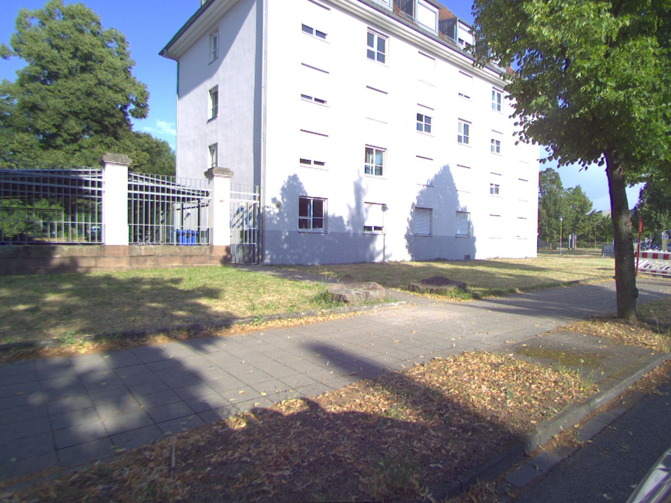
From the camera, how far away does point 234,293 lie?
9161 mm

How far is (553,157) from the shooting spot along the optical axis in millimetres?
7311

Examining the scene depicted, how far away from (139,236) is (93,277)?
15.1ft

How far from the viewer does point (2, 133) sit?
2565 cm

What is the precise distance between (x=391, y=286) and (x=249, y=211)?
27.2ft

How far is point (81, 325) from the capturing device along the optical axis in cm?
593

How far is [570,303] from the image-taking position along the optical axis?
918 centimetres

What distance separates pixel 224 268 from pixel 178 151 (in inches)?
499

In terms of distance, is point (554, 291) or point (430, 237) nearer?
point (554, 291)

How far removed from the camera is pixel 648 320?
281 inches

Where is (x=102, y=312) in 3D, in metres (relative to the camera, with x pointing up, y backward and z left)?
(-0.95, -6.82, 3.76)

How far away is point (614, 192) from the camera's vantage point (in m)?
7.19

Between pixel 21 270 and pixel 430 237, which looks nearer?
pixel 21 270

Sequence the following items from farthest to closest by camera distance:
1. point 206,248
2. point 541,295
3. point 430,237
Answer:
1. point 430,237
2. point 206,248
3. point 541,295

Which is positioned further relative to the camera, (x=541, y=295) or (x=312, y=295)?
(x=541, y=295)

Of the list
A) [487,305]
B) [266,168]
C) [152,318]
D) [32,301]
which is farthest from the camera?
[266,168]

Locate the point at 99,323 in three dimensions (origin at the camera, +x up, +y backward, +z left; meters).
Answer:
(-0.99, -6.05, 3.39)

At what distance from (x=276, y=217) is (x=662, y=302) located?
1261cm

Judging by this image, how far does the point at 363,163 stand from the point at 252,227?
6.21 meters

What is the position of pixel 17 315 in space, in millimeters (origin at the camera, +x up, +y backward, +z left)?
(-929, -6371, 4779)

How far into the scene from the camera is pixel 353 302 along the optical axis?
8.04 meters

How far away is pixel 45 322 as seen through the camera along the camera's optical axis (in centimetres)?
607

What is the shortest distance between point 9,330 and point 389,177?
17489mm
